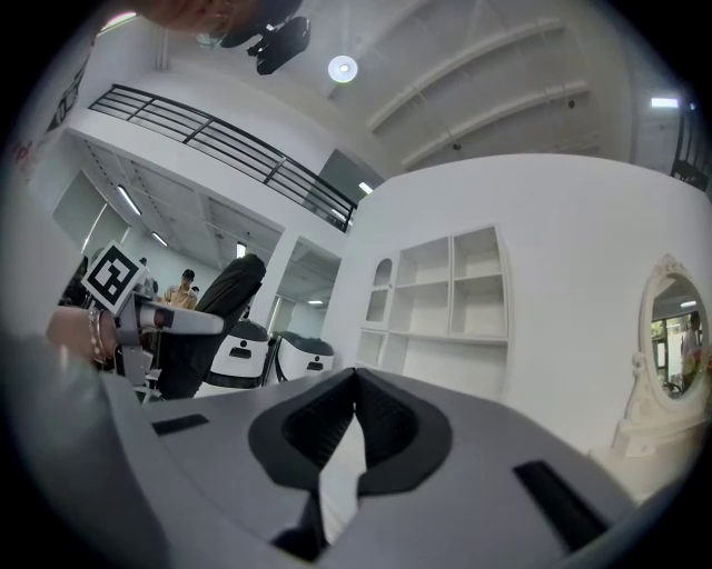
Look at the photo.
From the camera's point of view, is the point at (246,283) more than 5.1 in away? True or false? True
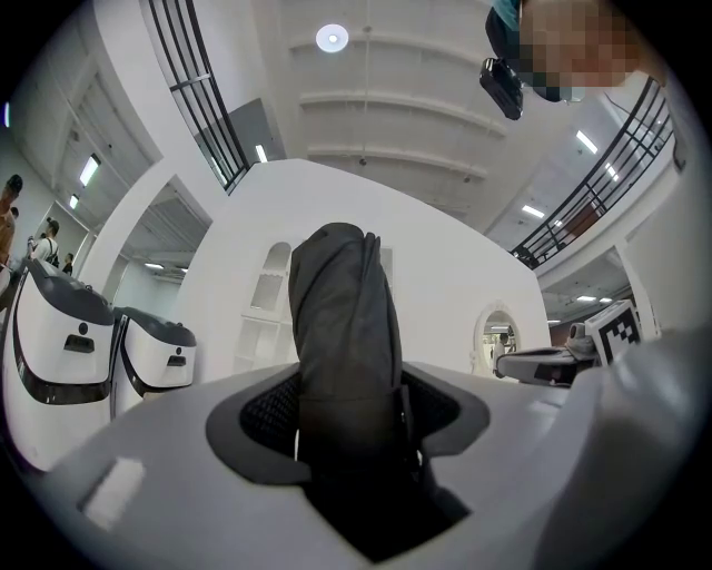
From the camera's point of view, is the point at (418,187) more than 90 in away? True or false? True
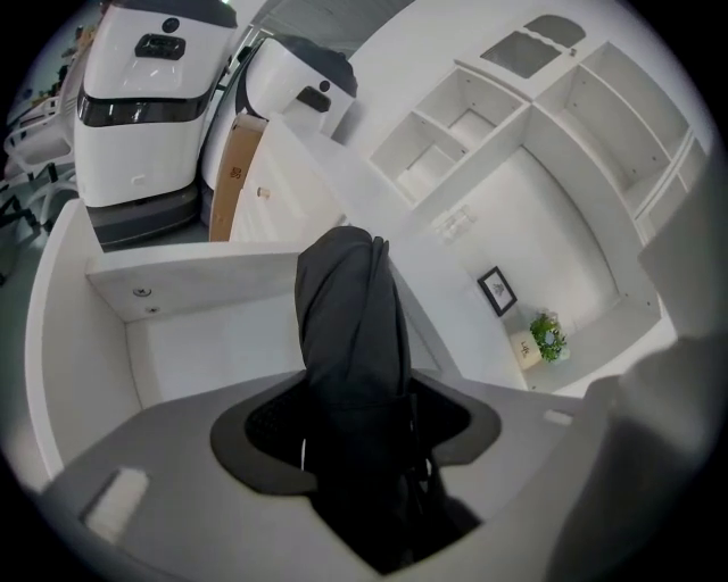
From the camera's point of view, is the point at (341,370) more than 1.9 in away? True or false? True
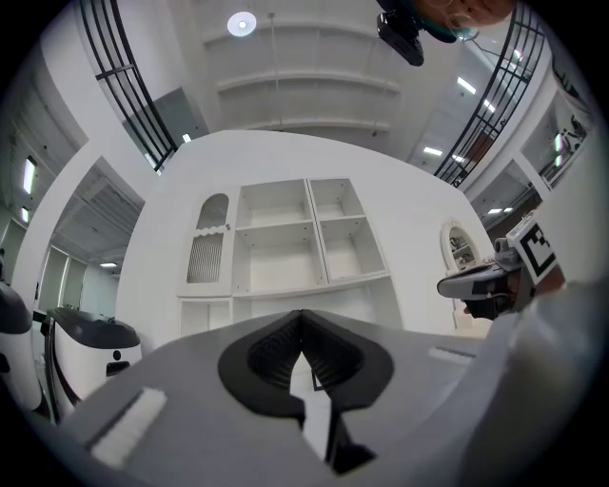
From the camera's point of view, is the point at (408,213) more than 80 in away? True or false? False
